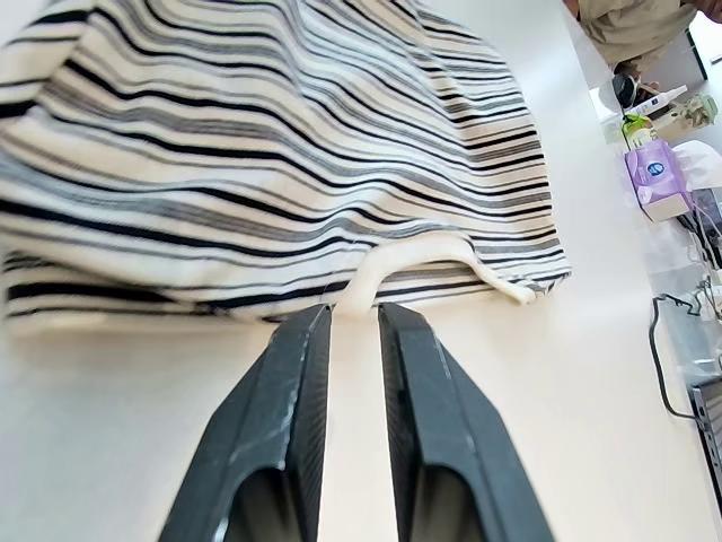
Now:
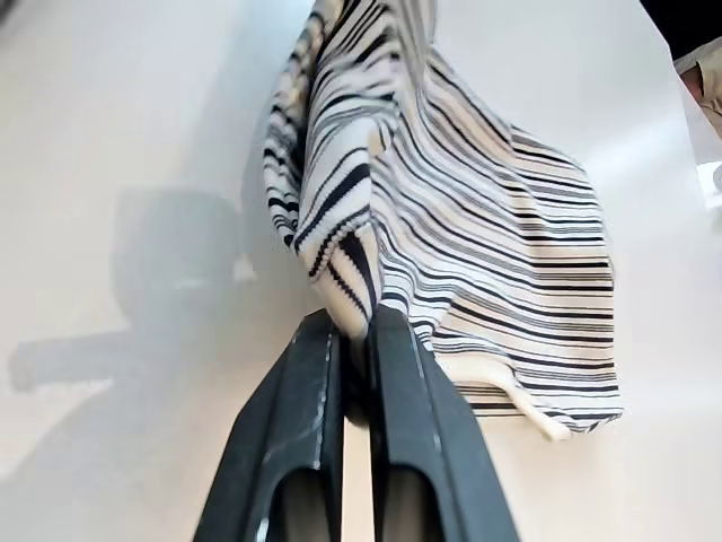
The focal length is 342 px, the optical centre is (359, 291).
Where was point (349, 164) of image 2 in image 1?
moved
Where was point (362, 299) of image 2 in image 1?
moved
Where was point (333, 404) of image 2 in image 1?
on the gripper
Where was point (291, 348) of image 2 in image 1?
on the gripper
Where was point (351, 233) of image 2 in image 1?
moved
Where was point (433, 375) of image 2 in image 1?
on the gripper
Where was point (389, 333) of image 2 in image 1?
on the gripper
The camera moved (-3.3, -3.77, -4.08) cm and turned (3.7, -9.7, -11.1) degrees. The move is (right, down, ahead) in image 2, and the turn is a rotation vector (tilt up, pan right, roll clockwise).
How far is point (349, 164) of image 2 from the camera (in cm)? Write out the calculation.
In image 1: it moved, so can't triangulate
Depth ≈ 7.8 cm
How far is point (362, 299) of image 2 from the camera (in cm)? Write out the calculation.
In image 1: it moved, so can't triangulate
Depth ≈ 7.3 cm
